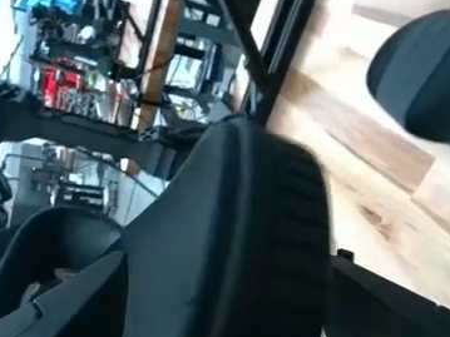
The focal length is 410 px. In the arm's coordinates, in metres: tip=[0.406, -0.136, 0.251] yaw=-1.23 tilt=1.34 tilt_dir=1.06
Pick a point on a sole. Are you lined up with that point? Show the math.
Sole: at (232, 286)
Going straight down, the gripper lands: right of the picture
Offset right in the picture: about 0.024 m (measured parallel to the ground, though from here the point appears left of the landing spot)
Offset up in the picture: about -0.011 m
Picture right, in the arm's axes = (cos(yaw), sin(yaw)) = (cos(-1.23), sin(-1.23)) = (0.334, -0.942)
Picture up, in the arm's axes = (-sin(yaw), cos(yaw)) = (0.942, 0.334)
Move = offset right * picture right + offset up * picture up = 0.024 * (0.334, -0.942) + (-0.011) * (0.942, 0.334) = (-0.002, -0.026) m
Target = tip + move = (0.406, -0.136) + (-0.002, -0.026) = (0.404, -0.162) m
Distance to move = sqrt((-0.002)^2 + (-0.026)^2) = 0.026 m
Lined up (within 0.02 m)? 0.026 >= 0.02, so no
